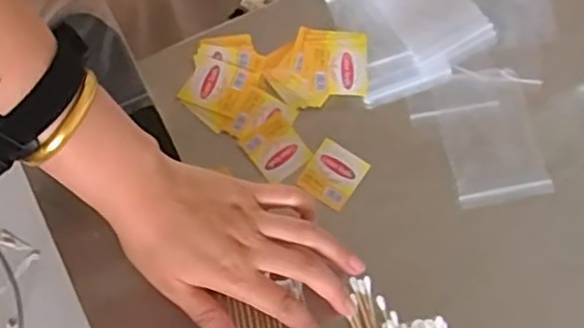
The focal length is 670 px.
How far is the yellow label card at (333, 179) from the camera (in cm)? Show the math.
Endpoints: (350, 151), (317, 200)
Actual span ≈ 4.4 cm
Span in the image = √((350 - 317)² + (200 - 151)²) = 59 px
Depth = focal length × actual span / span in the image = 670 × 4.4 / 59 = 50.0 cm
